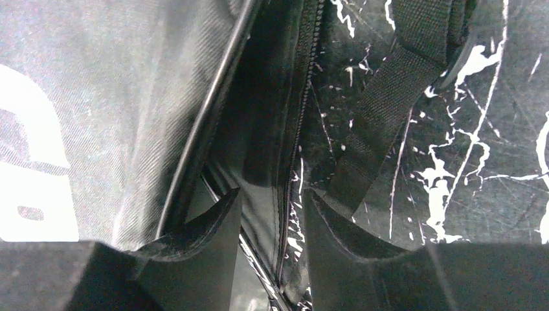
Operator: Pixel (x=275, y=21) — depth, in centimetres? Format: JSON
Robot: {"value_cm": 10.5}
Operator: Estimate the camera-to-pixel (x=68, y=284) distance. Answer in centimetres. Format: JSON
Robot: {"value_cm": 3.1}
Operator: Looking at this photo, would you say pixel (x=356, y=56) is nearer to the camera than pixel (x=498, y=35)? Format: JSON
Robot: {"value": false}
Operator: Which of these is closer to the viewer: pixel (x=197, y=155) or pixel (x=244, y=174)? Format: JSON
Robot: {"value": "pixel (x=197, y=155)"}
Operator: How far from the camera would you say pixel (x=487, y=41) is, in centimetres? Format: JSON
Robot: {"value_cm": 7.8}
